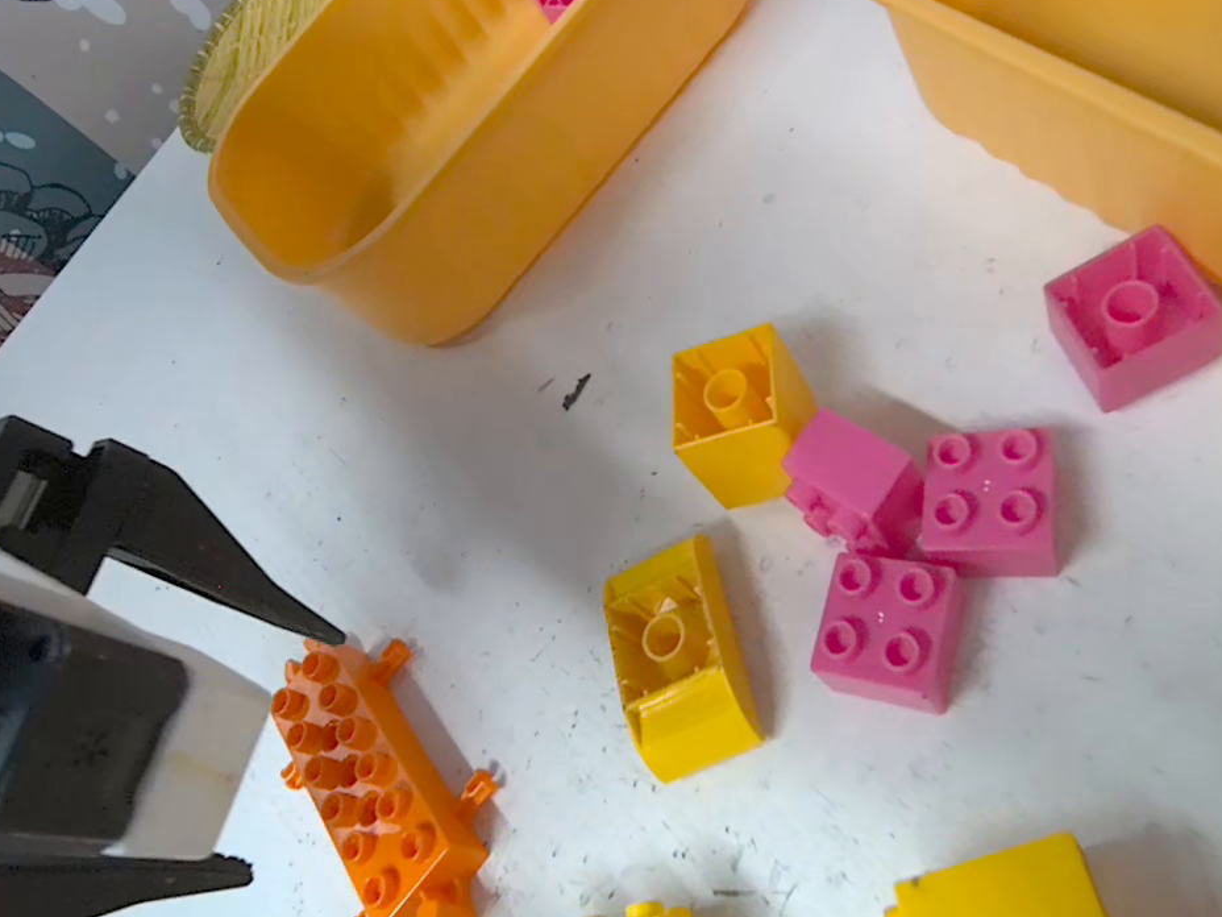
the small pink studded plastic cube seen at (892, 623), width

34 mm wide.

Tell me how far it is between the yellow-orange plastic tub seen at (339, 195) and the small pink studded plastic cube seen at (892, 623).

About 354 mm, straight-line.

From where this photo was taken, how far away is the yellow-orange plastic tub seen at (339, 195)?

Roughly 435 mm from the viewpoint.

